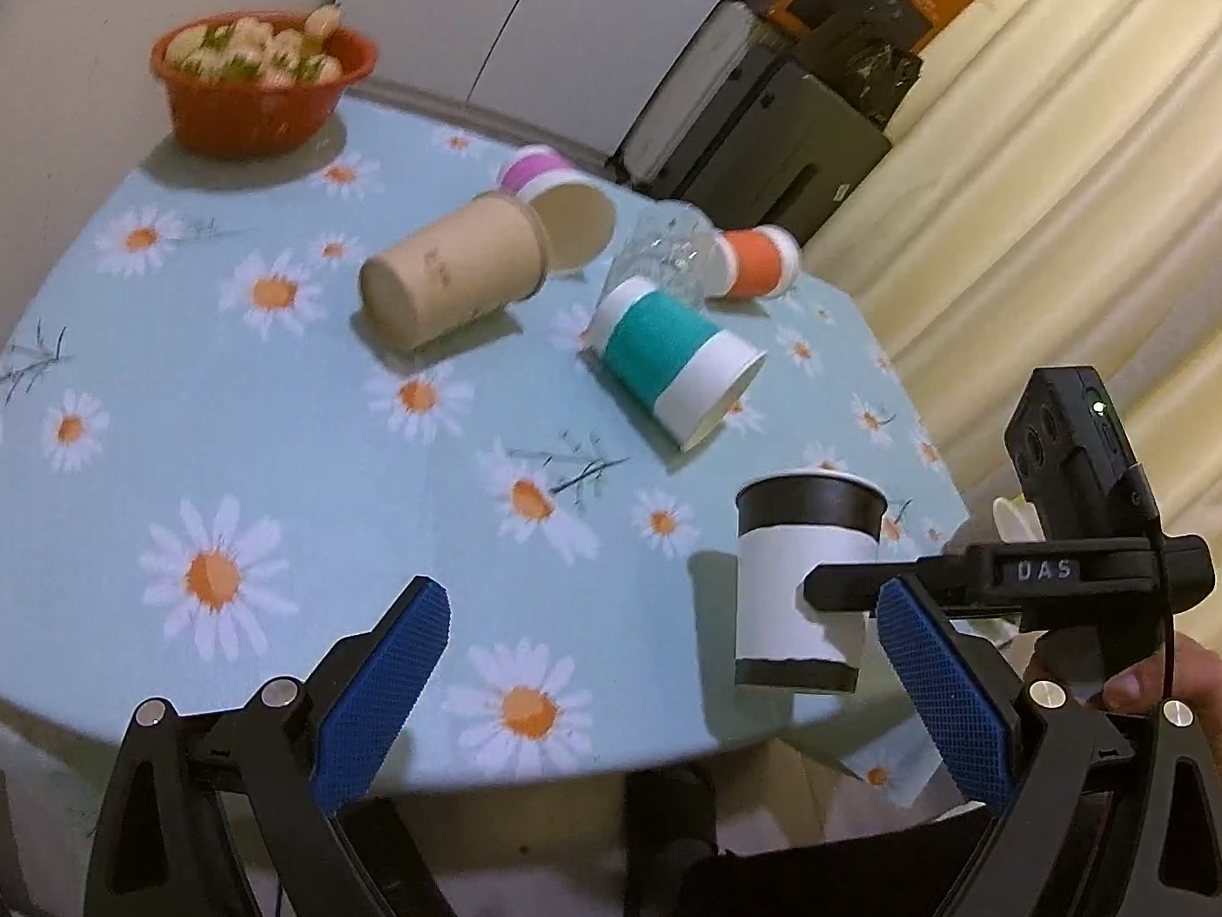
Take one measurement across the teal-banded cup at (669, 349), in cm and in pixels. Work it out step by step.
Real size ≈ 6.0 cm
Edge pixels: (633, 395), (698, 313)
Size in the image = √((698 - 633)² + (395 - 313)²) = 105 px
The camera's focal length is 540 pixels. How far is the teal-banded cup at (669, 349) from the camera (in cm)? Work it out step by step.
Distance = focal length · real size / size in the image = 540 · 6.0 / 105 = 30.9 cm
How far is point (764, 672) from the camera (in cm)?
19.7
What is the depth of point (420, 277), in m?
0.221
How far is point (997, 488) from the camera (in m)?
0.887
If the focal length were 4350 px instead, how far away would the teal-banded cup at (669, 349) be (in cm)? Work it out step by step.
Distance = focal length · real size / size in the image = 4350 · 6.0 / 105 = 248.6 cm
